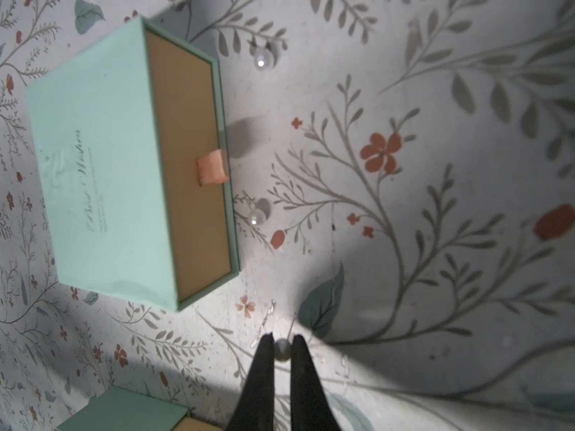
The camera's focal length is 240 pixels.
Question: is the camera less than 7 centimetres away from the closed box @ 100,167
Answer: nope

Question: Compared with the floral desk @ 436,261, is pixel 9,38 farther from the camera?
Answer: yep

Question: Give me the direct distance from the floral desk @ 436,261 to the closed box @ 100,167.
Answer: about 12.6 centimetres

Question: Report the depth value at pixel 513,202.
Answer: about 6.8 centimetres

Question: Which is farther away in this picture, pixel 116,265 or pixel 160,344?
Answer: pixel 160,344

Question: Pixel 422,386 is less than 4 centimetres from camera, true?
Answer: nope

